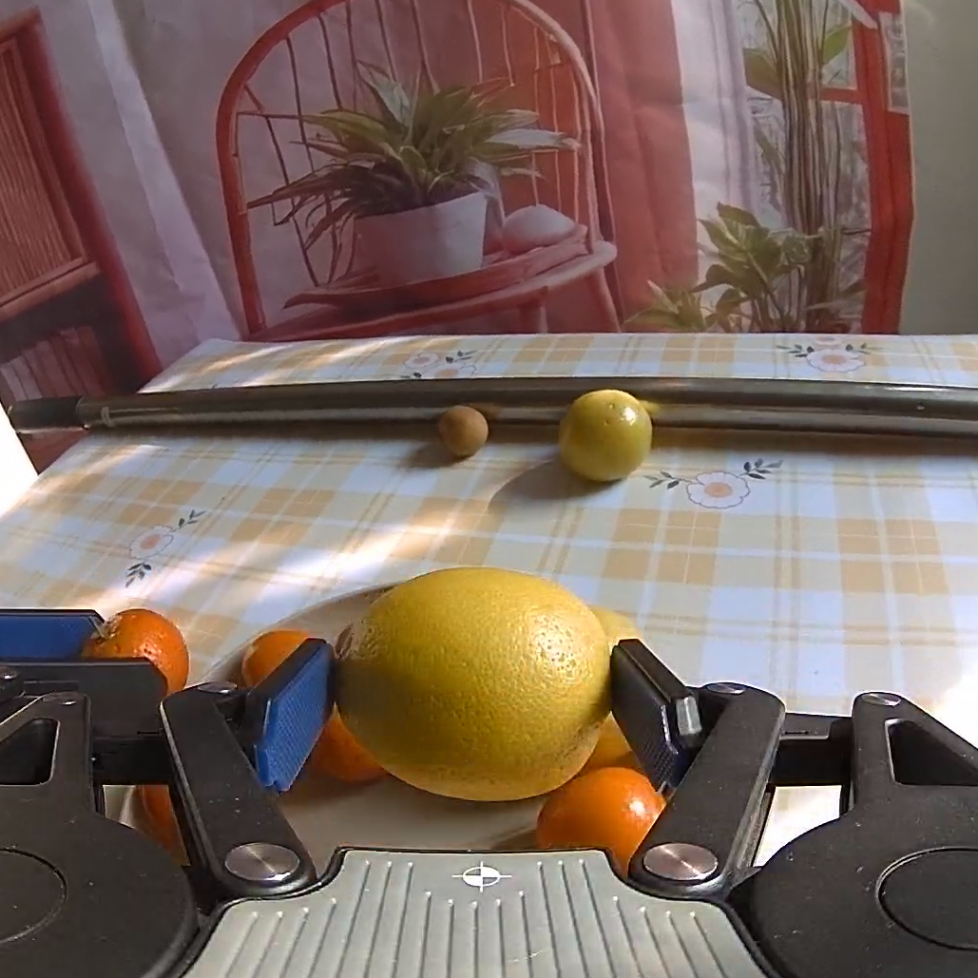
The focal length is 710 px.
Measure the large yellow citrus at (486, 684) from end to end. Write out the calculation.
Physical size ≈ 5.2 cm
Endpoints: (338, 684), (608, 684)
Apparent size = 608 − 338 = 270 px
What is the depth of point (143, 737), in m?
0.083
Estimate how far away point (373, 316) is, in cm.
75.4
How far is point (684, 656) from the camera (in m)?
0.260
